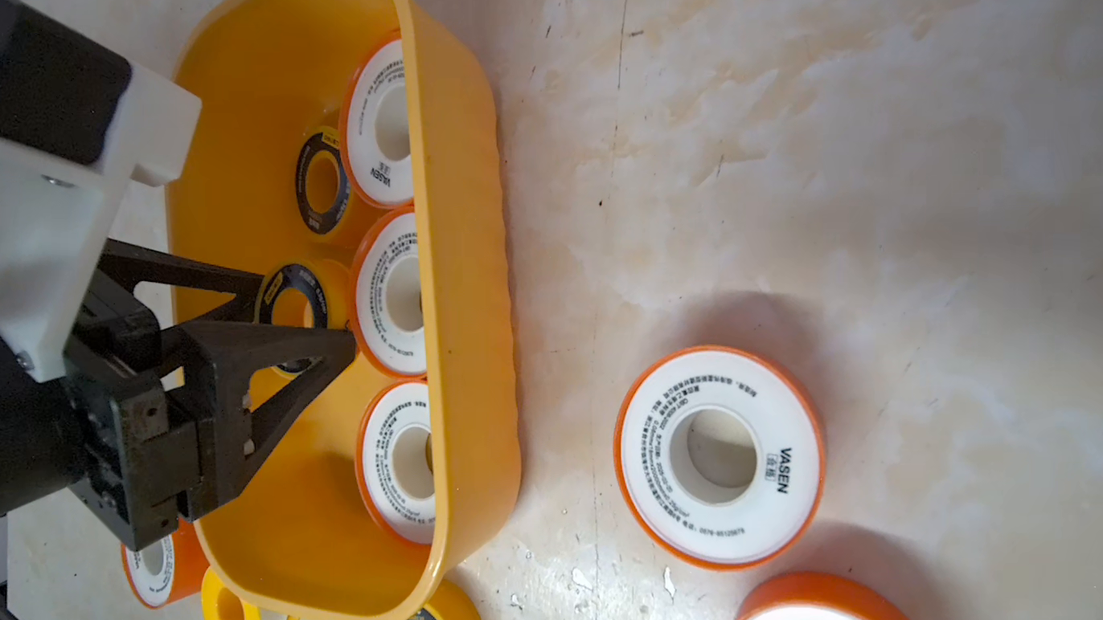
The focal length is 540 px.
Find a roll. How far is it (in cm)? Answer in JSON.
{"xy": [716, 442], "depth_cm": 20.8}
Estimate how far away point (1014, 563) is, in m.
0.17
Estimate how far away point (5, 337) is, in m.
0.17
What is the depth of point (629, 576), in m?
0.23
